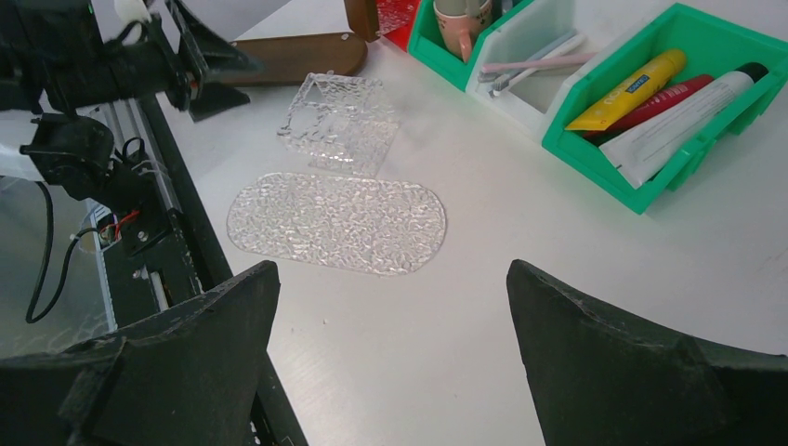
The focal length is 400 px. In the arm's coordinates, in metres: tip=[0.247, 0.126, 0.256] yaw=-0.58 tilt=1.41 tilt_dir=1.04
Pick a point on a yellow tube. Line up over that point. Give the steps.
Yellow tube: at (647, 81)
Spot straight below the gripper: (478, 371)
Gap right in the picture ≈ 0.197 m
Gap up in the picture ≈ 0.254 m
Picture right, in the arm's axes = (cos(yaw), sin(yaw)) = (cos(-0.58), sin(-0.58)) = (0.836, -0.548)
Picture up, in the arm's axes = (-sin(yaw), cos(yaw)) = (0.548, 0.836)
Move = gap right × picture right + gap up × picture up = 0.197 × (0.836, -0.548) + 0.254 × (0.548, 0.836) = (0.304, 0.104) m
Target = tip + move = (0.247, 0.126) + (0.304, 0.104) = (0.551, 0.230) m
Distance to move = √(0.304² + 0.104²) = 0.321 m
Lined up to begin with (within 0.02 m)? 0.321 ≥ 0.02, so no
